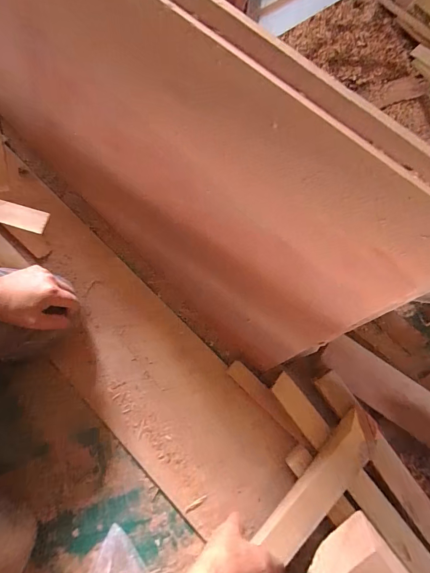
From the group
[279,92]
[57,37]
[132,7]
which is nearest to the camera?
[279,92]

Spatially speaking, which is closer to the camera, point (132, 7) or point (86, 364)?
point (132, 7)

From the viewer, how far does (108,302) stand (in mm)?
678

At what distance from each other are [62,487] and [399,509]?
568 millimetres

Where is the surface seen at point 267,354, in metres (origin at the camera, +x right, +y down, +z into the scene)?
(0.090, 0.111, 0.594)

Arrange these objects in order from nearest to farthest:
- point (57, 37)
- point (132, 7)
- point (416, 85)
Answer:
point (132, 7)
point (57, 37)
point (416, 85)

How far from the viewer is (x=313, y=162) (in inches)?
13.32

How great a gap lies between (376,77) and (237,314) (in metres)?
0.746

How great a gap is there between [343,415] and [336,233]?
351 mm

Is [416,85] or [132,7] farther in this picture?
[416,85]

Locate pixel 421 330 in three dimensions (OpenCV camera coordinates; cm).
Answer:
(42.5, 7.9, 70.8)

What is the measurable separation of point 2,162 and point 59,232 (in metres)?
0.239

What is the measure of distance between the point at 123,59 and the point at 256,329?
487mm

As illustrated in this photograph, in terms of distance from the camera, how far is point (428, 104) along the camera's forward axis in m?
0.804

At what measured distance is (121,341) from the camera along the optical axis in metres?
0.666

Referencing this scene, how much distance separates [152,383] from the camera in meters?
0.659

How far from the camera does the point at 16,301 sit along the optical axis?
1.554 feet

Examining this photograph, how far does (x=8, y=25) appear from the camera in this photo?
577 millimetres

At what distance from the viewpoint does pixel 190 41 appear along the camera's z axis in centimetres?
32.2

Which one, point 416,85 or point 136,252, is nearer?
point 136,252

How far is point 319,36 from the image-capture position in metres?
0.797

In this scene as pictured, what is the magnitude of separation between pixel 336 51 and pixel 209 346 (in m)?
0.858

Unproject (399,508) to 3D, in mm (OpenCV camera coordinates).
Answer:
(292, 342, 602)
